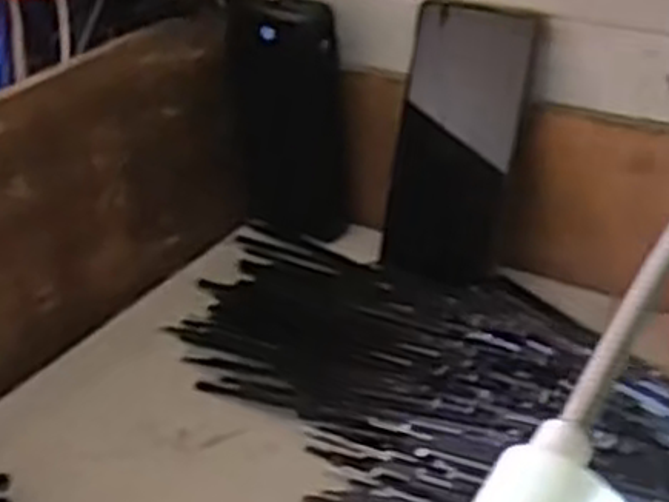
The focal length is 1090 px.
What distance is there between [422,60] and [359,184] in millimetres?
94

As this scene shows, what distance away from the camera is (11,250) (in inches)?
23.01

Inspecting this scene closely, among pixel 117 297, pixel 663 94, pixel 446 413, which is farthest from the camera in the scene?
pixel 117 297

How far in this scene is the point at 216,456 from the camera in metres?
0.542

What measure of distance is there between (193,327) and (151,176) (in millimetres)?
98

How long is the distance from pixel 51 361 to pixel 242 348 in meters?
0.108

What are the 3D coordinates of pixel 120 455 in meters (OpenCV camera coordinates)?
(-0.106, 0.101, 0.540)

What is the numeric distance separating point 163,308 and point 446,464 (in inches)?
9.32

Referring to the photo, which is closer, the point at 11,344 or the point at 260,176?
the point at 11,344

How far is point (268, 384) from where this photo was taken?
0.583 m

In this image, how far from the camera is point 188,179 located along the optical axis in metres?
0.696

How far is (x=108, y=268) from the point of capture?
64.6cm

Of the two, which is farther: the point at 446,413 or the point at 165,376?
the point at 165,376

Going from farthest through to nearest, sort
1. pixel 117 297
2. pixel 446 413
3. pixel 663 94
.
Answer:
1. pixel 117 297
2. pixel 663 94
3. pixel 446 413

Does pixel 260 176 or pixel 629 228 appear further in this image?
pixel 260 176

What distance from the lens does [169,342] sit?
622 millimetres

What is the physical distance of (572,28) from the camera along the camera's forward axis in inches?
23.51

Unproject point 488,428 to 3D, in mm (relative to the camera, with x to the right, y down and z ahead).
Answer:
(70, 81, 501)

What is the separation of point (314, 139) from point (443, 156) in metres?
0.091

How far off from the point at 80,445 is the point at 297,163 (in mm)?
240

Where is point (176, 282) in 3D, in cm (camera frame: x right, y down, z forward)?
(-9.9, 2.0, 67.9)

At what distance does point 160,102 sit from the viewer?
2.161ft

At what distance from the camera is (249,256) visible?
2.292ft
